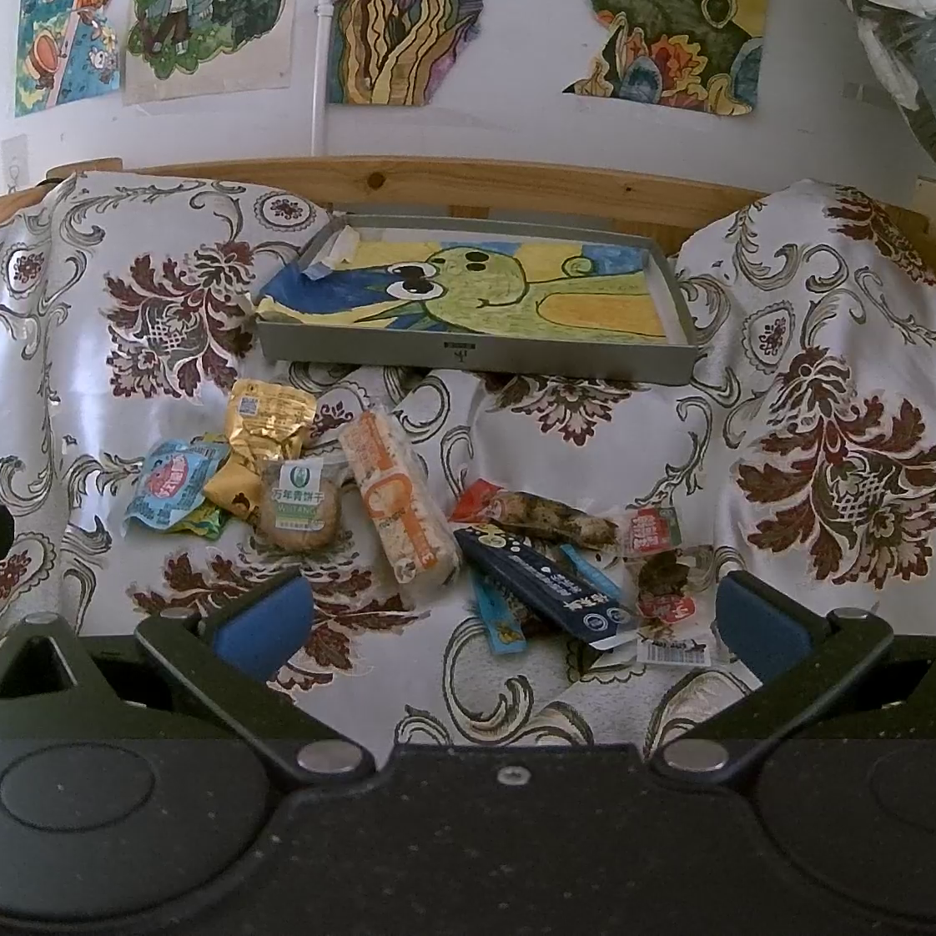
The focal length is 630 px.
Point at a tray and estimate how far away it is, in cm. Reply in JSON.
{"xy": [475, 350], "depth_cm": 47.1}
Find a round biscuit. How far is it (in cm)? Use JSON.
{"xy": [299, 511], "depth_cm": 36.7}
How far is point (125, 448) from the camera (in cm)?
39.9
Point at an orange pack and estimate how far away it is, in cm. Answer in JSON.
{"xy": [400, 507], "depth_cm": 35.9}
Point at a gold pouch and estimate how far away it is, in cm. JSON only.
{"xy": [266, 428], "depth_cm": 40.7}
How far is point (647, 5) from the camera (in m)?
0.614
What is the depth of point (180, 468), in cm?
38.6
